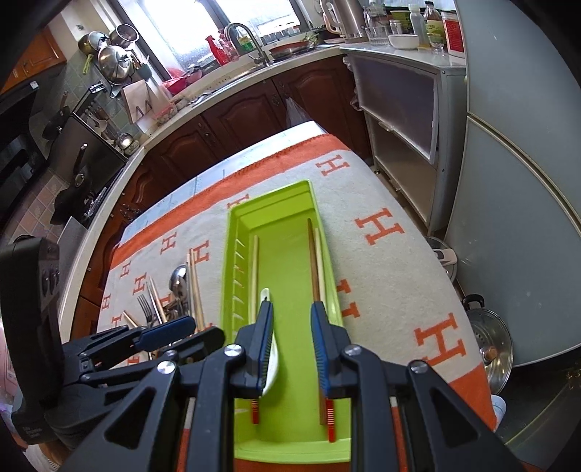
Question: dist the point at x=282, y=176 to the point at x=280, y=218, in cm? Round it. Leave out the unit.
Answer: 11

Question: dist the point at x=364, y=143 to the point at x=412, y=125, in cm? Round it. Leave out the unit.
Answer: 56

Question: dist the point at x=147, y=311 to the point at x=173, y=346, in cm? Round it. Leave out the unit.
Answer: 27

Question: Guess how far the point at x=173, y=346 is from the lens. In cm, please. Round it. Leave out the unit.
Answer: 12

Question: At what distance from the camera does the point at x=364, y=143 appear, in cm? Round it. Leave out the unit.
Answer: 110

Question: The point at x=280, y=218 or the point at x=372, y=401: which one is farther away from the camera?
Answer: point at x=280, y=218

